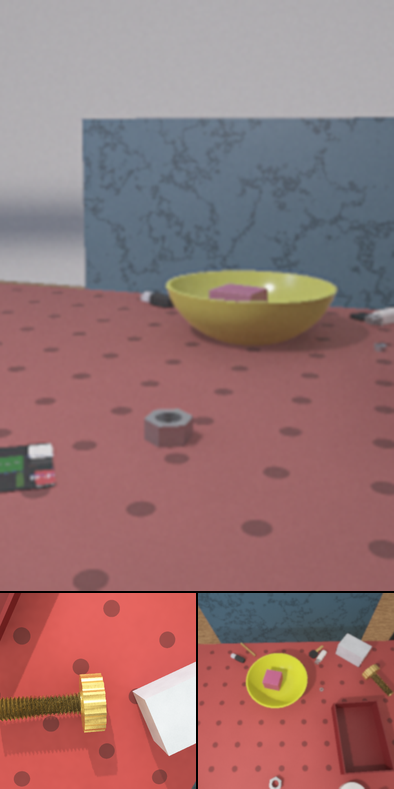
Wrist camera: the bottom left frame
The actual distance between the block located at (195, 702) and the bolt located at (81, 703) is close to 0.09m.
From where the picture was taken, the point at (119, 625) is about 0.33m away.
The camera is separated from the block located at (195, 702) by 0.30m.
The range from the camera to the point at (123, 651) is 0.33m.
Looking through the camera, the bolt located at (81, 703) is about 0.30m away.
The distance between the lens and the point at (24, 716) is 0.30m.
